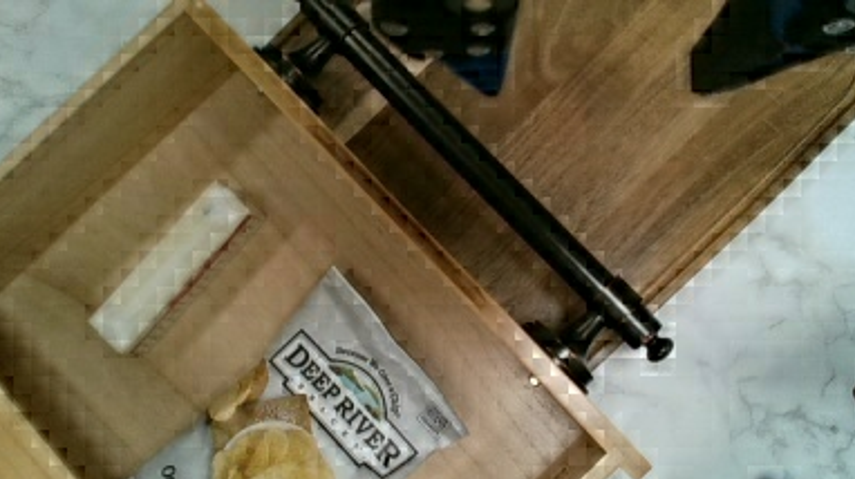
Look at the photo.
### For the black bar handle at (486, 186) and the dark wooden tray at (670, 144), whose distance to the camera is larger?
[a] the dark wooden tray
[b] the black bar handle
a

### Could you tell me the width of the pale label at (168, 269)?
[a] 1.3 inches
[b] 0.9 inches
a

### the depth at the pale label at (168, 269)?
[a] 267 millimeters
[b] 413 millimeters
b

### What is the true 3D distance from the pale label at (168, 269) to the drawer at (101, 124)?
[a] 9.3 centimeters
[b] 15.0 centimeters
a

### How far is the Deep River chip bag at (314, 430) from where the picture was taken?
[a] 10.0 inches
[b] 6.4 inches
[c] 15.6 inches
c

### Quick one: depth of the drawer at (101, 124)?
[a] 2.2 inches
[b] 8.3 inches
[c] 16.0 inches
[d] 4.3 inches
c

